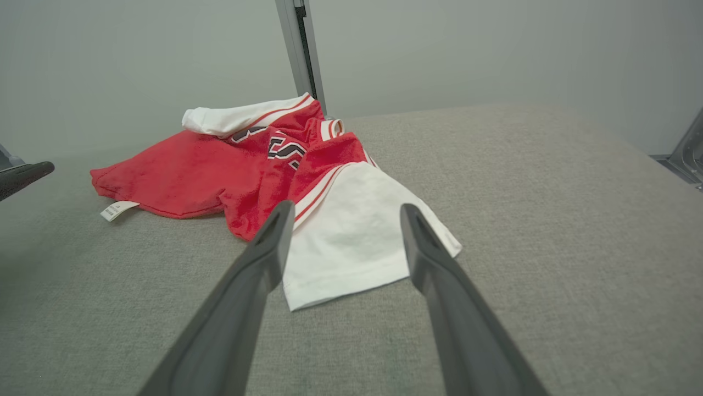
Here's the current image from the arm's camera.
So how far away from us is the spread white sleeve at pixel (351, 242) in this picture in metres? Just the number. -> 0.19
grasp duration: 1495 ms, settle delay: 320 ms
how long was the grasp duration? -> the grasp duration was 1495 ms.
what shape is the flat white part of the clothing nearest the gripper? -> roughly four-sided
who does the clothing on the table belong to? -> i can't tell who owns it just from the photo.
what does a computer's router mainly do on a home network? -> passes data between devices and the internet
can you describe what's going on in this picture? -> a red and white jersey-like top with dark lettering is lying crumpled on a grey surface, with one white sleeve spread out toward the camera. two grey gripper fingers reach in from the bottom, and there's a plain pale wall behind.
